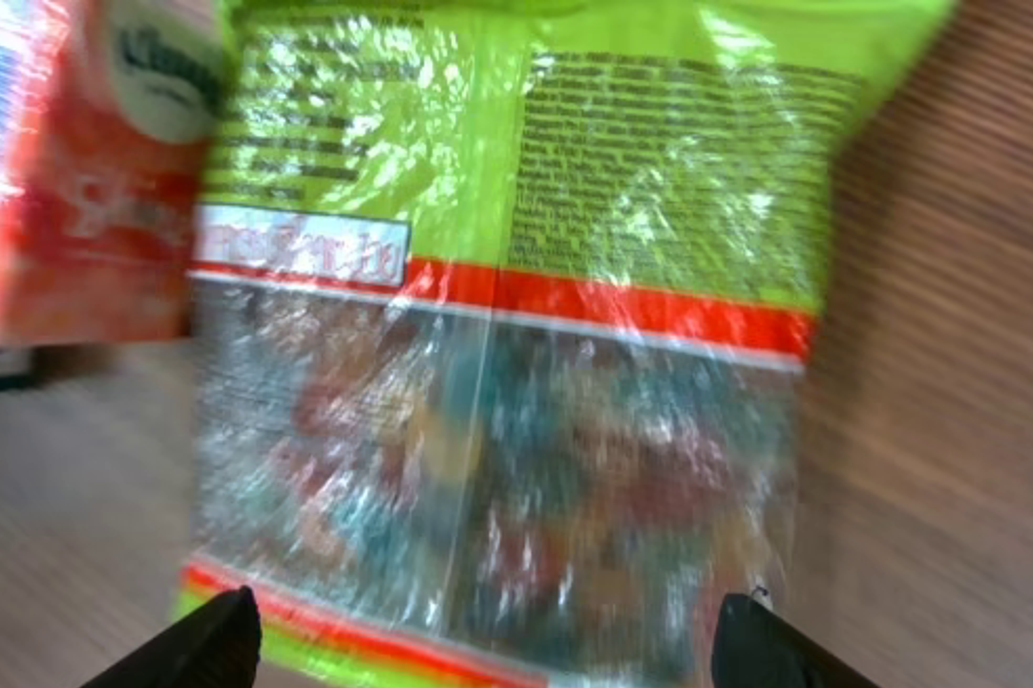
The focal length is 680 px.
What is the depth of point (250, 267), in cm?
14.3
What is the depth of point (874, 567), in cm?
13.4
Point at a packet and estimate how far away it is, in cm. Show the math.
Position in the image: (513, 259)
Opposite edges: (197, 308), (797, 377)
Span in pixels = sqrt((797 - 197)^2 + (377 - 308)^2) = 604 px
True span ≈ 12.3 cm
Distance from the camera = focal length * true span / span in pixels = 680 * 12.3 / 604 = 13.8 cm
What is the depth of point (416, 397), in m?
0.14
